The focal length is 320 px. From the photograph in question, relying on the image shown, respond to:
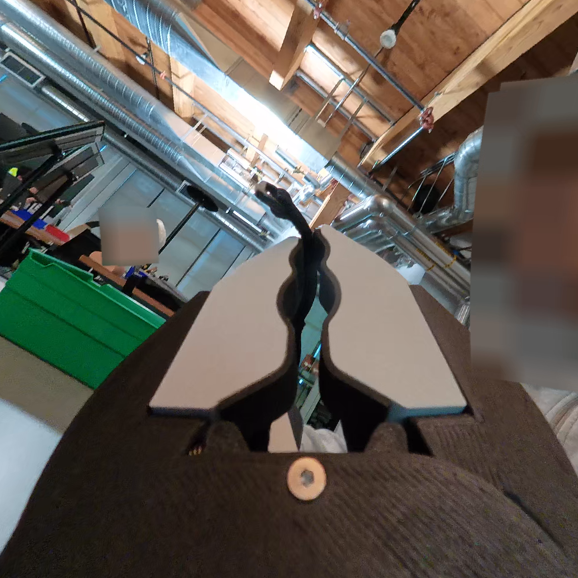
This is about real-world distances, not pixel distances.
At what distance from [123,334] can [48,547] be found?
1.420 feet

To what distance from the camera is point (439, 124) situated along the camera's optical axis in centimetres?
280.4

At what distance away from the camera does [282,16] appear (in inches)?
109.02

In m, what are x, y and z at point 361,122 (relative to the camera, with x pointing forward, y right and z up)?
(3.318, 0.811, 1.848)

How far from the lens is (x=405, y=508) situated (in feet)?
0.160

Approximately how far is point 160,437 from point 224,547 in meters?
0.024

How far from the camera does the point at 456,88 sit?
2065mm

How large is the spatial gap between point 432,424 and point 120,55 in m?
6.291

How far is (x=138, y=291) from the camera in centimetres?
178.2

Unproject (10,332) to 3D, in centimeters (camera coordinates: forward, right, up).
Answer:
(42.9, -33.8, -4.9)

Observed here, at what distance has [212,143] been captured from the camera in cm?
488.7

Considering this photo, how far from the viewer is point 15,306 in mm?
431

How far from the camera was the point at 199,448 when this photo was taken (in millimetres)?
65

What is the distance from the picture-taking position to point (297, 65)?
3.001 metres

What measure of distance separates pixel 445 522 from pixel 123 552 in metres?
0.044

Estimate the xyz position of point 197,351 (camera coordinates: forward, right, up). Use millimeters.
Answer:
(80, -21, -14)
